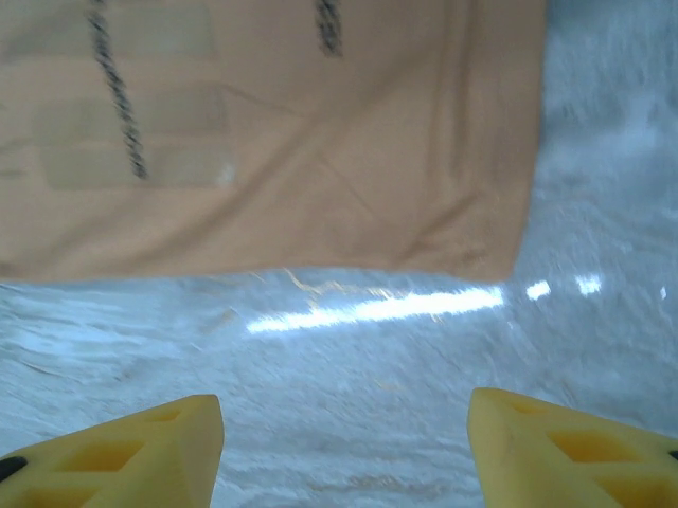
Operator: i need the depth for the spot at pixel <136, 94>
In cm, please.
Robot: 16.9 cm
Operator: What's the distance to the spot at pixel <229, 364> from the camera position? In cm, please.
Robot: 21.4 cm
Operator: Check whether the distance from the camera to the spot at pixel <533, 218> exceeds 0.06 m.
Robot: Yes
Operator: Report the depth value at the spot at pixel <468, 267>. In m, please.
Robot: 0.166 m
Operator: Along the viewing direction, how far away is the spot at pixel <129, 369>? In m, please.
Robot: 0.232 m
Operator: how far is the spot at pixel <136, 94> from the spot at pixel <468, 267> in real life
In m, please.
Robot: 0.153 m
